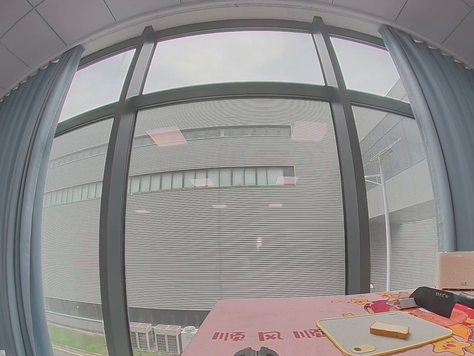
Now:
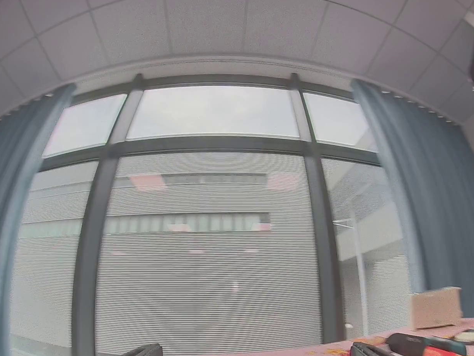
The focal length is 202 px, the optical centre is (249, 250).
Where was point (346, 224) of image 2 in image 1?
[375, 180]
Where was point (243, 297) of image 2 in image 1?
[267, 252]
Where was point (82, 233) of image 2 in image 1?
[104, 193]
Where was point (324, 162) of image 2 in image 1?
[353, 110]
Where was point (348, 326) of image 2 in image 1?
[373, 286]
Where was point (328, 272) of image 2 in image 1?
[355, 229]
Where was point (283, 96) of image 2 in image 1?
[307, 41]
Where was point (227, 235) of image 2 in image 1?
[251, 189]
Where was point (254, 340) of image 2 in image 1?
[279, 293]
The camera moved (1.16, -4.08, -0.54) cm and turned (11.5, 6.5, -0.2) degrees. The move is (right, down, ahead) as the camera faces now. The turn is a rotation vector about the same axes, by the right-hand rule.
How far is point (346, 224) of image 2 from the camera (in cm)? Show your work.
Same point in image 1: (375, 180)
Lens distortion: too large to triangulate
Estimated depth ≈ 120.9 cm
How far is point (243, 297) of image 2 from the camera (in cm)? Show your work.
Same point in image 1: (267, 252)
Lens distortion: small
Corrected for the turn = (267, 252) rotated by (-11.5, -6.5, 0.2) degrees = (244, 293)
Parallax in y = 293 − 297 = -4 px, too small to triangulate
Estimated depth ≈ 116.0 cm
